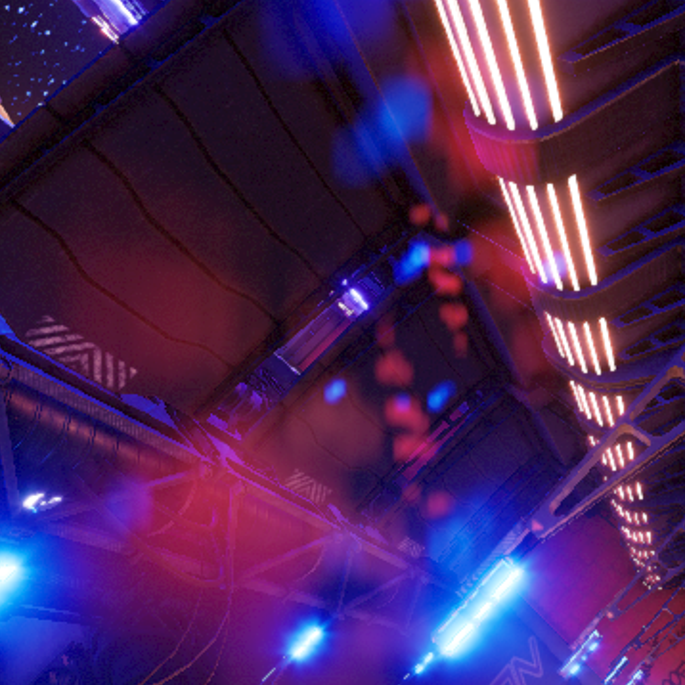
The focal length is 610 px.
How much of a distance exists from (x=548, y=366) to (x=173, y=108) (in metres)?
8.32

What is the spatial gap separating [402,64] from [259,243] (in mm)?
2764

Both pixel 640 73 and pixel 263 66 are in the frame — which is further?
pixel 263 66

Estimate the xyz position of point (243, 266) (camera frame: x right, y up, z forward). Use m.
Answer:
(-1.16, 0.95, 7.87)

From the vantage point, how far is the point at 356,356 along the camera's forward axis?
9.56 m

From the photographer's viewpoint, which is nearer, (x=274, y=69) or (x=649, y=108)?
(x=649, y=108)

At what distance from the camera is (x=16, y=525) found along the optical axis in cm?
940

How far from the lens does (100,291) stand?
7009 mm

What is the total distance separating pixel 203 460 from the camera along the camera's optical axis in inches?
442

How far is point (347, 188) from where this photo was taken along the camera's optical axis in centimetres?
798

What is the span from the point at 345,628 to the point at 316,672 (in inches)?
73.1

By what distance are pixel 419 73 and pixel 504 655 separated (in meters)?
20.3

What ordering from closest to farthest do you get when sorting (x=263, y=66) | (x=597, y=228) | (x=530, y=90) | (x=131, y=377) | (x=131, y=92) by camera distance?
(x=530, y=90) → (x=597, y=228) → (x=131, y=92) → (x=263, y=66) → (x=131, y=377)

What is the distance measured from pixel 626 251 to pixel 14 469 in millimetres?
8318

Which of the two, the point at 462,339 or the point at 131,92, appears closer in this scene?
the point at 131,92

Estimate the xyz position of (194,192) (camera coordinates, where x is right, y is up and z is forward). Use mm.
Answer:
(-1563, 1650, 6990)

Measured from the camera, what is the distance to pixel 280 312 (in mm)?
8602

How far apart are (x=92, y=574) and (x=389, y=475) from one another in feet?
35.0

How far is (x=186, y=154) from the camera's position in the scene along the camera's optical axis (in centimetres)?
671

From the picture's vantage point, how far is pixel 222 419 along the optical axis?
690 inches

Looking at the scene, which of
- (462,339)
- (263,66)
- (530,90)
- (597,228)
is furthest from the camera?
(462,339)

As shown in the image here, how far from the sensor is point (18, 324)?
21.9ft

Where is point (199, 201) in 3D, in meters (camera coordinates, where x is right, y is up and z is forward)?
(-1.52, 1.57, 7.09)
